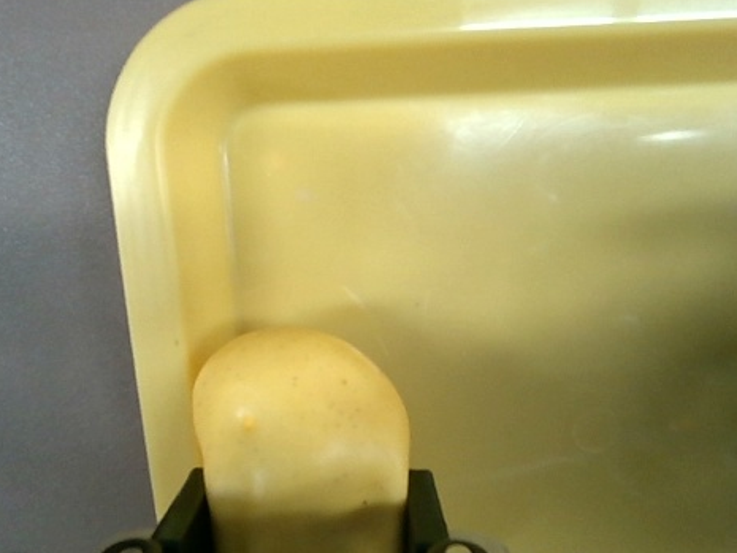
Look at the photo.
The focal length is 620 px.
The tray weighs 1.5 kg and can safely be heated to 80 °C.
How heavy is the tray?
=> 1.5 kg
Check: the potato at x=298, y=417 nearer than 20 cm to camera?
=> yes
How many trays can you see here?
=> There is one tray.
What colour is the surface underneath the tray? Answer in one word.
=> Grey
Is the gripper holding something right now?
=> Yes, there is a rounded object between its jaws.
